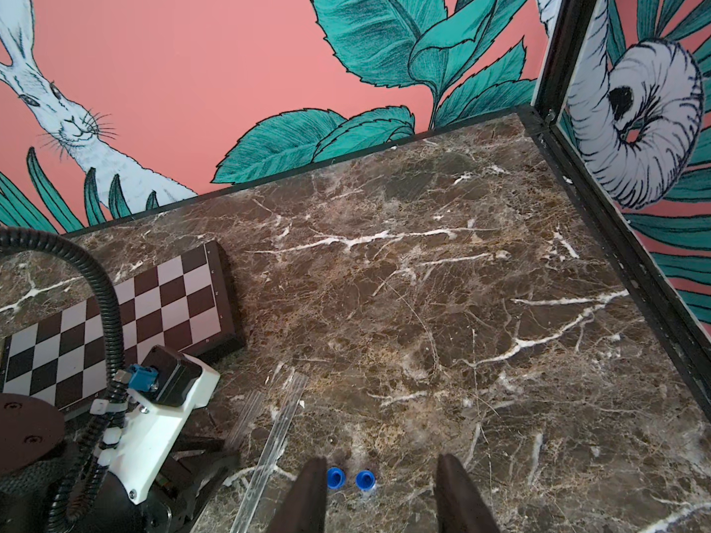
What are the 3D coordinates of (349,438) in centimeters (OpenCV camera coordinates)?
(-0.5, 15.9, 32.4)

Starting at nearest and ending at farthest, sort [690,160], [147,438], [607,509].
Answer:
[147,438] → [607,509] → [690,160]

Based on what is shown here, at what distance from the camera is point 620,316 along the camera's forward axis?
1.069ft

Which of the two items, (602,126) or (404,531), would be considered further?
(602,126)

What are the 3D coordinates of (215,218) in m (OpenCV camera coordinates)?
(-0.208, -0.065, 0.516)

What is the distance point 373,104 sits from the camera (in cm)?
51.2

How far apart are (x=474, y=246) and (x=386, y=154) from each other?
0.660 ft

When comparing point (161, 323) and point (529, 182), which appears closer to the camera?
point (161, 323)

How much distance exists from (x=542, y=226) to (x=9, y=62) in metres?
0.644

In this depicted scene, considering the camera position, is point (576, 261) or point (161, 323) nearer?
point (576, 261)

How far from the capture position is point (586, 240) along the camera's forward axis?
37.6 cm

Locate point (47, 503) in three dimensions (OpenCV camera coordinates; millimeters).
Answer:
(-157, 113, 175)

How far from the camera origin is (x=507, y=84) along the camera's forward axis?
1.696 feet

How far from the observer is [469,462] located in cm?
29.2

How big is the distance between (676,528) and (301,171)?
55.6cm

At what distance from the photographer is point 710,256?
1.059 feet

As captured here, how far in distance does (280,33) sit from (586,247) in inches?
17.29

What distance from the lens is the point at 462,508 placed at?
2.62 inches

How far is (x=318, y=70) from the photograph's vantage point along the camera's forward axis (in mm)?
467

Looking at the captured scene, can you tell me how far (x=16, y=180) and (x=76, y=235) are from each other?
0.309ft

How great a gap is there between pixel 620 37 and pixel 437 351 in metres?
0.416

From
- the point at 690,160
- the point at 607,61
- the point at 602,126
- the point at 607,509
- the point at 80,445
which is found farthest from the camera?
the point at 602,126

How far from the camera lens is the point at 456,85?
50.8cm
